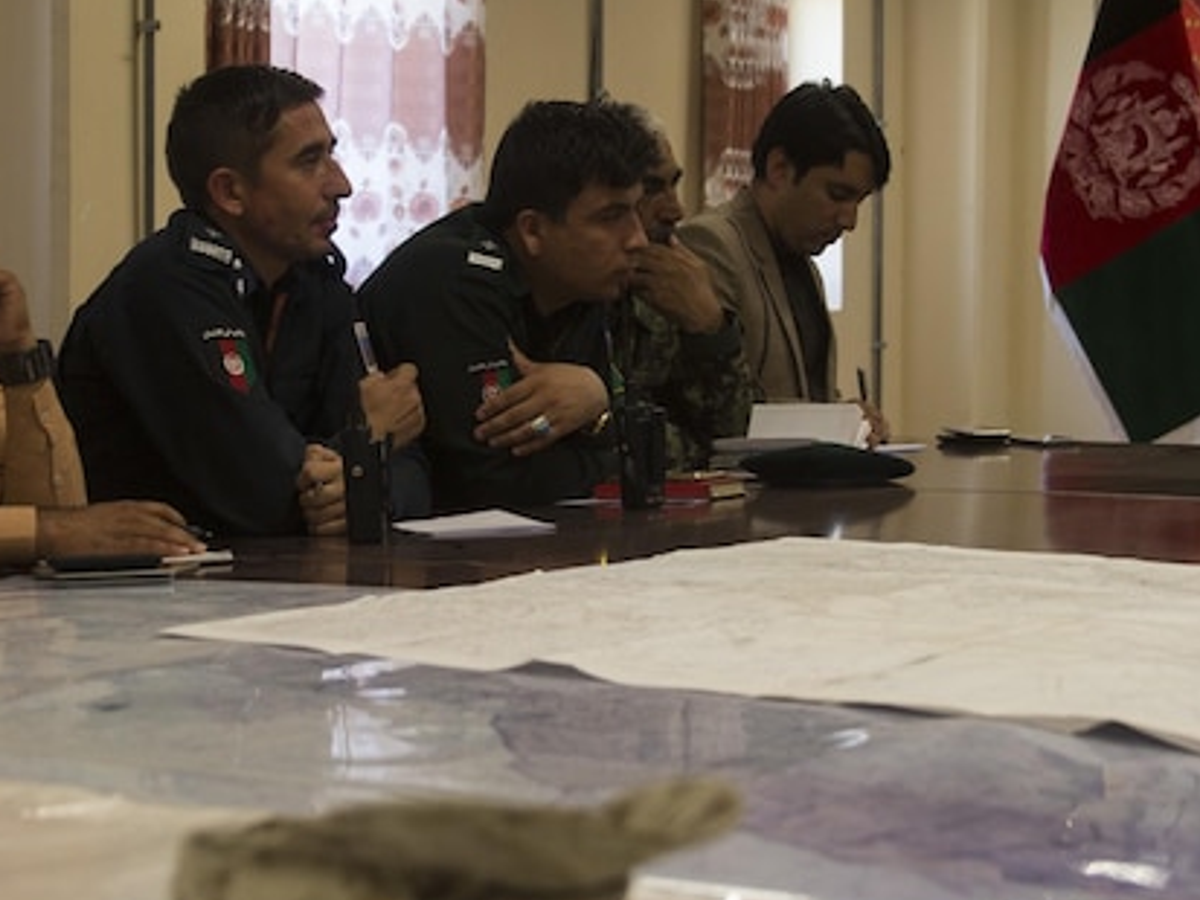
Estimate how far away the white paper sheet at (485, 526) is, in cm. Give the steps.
Endpoints: (396, 532), (549, 521)
Real span: about 19.0 cm
Span in the image = sqrt((549 - 396)^2 + (532 - 521)^2) = 153 px
Focal length: about 2680 px
Distance from the camera = focal length * real span / span in the image = 2680 * 19.0 / 153 = 332.8 cm
